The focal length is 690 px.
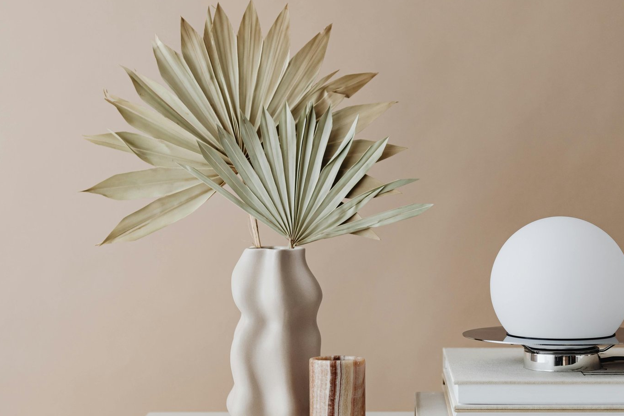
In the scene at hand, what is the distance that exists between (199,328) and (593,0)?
1.00 meters

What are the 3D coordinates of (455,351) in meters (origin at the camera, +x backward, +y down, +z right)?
(-1.07, 0.22, 0.22)

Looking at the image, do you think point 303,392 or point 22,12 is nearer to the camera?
point 303,392

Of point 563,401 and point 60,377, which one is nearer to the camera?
point 563,401

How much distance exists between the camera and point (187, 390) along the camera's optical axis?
1370 millimetres

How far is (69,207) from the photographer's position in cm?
137

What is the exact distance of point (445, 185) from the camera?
1360 mm

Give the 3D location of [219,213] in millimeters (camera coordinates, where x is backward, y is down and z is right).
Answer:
(-1369, 12, -184)

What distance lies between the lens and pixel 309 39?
1.35m

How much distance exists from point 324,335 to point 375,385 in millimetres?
140

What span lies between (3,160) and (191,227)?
40 centimetres

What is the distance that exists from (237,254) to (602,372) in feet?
2.30

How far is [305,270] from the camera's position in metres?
1.01

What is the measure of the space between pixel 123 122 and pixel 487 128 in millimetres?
719

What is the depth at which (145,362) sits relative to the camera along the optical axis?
1369mm

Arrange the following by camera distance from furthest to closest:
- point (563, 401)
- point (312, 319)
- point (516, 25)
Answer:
1. point (516, 25)
2. point (312, 319)
3. point (563, 401)

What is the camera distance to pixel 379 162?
1358 mm

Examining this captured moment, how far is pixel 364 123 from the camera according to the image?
42.7 inches

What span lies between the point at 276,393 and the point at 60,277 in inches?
23.9

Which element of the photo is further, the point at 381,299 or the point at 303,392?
the point at 381,299

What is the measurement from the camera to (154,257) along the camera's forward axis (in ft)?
4.50

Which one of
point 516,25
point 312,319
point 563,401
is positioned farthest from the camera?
point 516,25

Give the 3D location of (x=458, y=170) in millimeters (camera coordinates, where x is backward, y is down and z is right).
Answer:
(-1360, -74, 284)
